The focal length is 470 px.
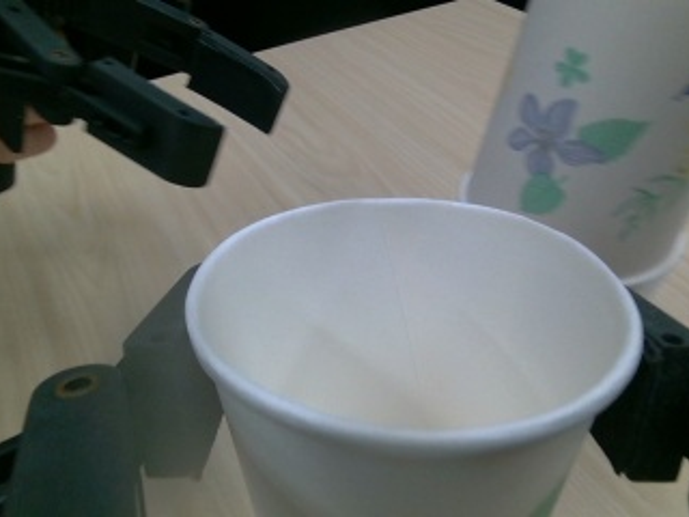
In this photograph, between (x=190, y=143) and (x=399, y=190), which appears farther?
(x=399, y=190)

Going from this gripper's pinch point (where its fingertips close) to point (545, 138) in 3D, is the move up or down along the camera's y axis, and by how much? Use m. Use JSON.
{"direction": "up", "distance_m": 0.037}

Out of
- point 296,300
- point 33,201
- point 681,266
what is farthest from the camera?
point 33,201

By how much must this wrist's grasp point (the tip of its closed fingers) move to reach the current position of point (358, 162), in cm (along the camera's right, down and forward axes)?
(0.1, -7.9, 24.2)

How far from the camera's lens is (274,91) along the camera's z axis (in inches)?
7.05

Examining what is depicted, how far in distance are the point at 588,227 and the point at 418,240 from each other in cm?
5.9

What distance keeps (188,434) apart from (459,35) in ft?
1.801

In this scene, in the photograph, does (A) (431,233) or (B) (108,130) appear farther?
(B) (108,130)

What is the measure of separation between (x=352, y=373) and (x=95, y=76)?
0.109 m

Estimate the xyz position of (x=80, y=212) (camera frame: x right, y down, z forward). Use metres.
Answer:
(-0.183, -0.032, 0.324)

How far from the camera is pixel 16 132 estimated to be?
0.157 metres

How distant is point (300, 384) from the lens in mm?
92

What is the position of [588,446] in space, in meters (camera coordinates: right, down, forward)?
(0.106, 0.082, 0.201)

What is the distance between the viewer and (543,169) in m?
0.121

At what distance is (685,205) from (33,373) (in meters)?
0.284

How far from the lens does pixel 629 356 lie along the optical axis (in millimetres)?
61

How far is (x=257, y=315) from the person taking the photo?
84mm

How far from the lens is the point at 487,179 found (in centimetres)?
14.4

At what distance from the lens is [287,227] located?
90 millimetres

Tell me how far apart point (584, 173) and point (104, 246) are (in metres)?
0.281

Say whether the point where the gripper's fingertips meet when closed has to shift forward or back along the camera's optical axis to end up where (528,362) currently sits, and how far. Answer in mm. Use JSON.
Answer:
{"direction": "back", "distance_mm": 29}

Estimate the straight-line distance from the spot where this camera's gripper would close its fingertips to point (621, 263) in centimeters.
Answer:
7.1

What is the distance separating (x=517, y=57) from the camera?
0.124m

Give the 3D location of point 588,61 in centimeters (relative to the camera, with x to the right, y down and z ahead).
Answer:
(5.5, -4.4, 10.4)

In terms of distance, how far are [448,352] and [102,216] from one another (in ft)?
0.974

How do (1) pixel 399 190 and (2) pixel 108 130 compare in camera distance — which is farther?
(1) pixel 399 190

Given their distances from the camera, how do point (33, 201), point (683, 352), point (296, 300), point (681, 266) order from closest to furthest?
1. point (683, 352)
2. point (296, 300)
3. point (681, 266)
4. point (33, 201)
